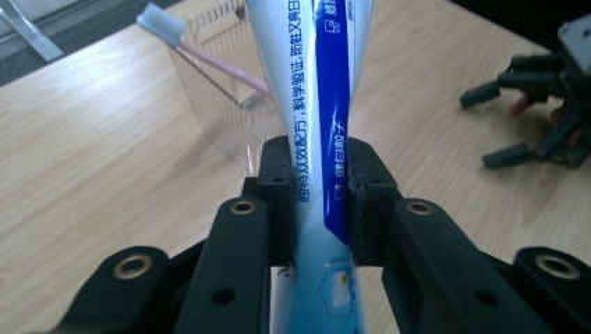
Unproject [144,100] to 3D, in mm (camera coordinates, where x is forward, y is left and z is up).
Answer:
(332, 167, 73)

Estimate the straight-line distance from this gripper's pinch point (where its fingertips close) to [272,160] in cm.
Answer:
2.5

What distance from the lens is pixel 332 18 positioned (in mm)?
86

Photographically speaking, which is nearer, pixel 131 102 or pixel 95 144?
pixel 95 144

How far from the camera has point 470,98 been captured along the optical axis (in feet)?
1.134

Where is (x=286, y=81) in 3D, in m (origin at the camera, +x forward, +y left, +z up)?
(0.087, 0.003, 0.025)

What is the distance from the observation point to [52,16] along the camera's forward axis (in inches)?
50.27

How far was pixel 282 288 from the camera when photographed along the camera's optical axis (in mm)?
90

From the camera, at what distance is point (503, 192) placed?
0.309m

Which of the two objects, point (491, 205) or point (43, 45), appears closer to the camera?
point (491, 205)

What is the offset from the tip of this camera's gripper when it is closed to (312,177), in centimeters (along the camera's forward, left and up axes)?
(-2.3, 0.5, -0.1)

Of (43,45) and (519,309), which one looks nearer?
(519,309)

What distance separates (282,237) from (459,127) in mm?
334

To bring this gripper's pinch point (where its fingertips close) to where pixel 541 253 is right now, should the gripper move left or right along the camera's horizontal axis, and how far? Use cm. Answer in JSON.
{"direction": "right", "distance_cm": 4.2}

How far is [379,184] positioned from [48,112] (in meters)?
0.371

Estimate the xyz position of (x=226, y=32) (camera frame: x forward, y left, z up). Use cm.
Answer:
(26.3, 6.0, 11.8)

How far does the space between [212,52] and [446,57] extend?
1.039 ft

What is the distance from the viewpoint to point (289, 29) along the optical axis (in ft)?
0.282

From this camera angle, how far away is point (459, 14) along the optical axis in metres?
0.460

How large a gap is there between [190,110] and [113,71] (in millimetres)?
111

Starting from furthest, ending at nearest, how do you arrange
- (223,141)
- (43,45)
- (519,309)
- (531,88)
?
(43,45) > (531,88) > (223,141) > (519,309)

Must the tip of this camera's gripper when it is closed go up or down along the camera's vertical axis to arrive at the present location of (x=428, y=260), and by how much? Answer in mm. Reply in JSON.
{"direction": "down", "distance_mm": 16}

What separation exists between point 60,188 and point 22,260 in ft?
0.213

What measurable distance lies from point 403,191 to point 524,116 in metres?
0.203

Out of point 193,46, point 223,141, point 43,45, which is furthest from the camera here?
point 43,45

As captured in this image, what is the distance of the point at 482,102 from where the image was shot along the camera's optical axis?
34.9cm

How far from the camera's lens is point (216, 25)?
9.99 inches
